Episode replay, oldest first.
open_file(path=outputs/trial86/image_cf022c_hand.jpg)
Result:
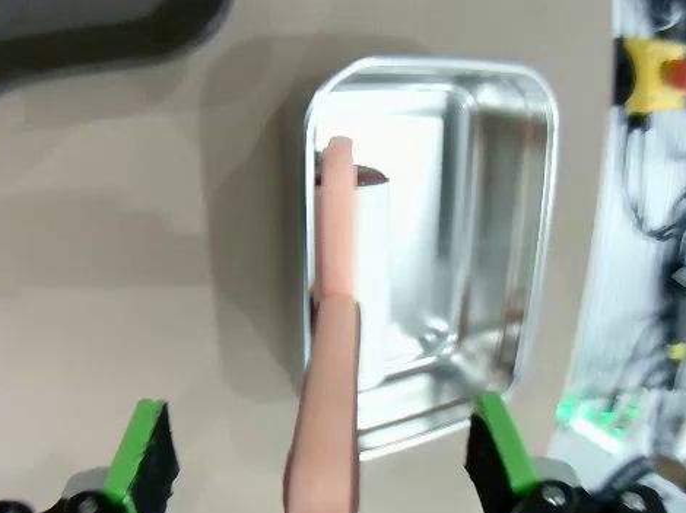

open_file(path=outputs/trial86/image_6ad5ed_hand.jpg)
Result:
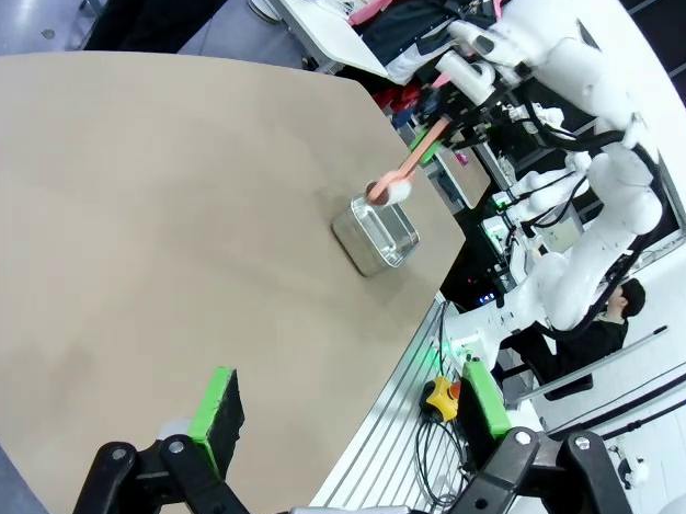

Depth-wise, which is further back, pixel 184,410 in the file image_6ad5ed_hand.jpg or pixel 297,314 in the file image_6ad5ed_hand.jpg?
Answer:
Pixel 297,314 in the file image_6ad5ed_hand.jpg
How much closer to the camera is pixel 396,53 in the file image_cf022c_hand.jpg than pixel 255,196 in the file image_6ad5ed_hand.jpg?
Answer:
10.9 inches
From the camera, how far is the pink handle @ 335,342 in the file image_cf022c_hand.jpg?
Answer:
Around 6.8 inches
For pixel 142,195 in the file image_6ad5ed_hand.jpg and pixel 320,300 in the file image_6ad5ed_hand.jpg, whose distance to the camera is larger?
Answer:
Pixel 320,300 in the file image_6ad5ed_hand.jpg
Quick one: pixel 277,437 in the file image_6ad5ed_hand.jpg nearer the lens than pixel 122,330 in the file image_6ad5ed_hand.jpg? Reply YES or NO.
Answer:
NO
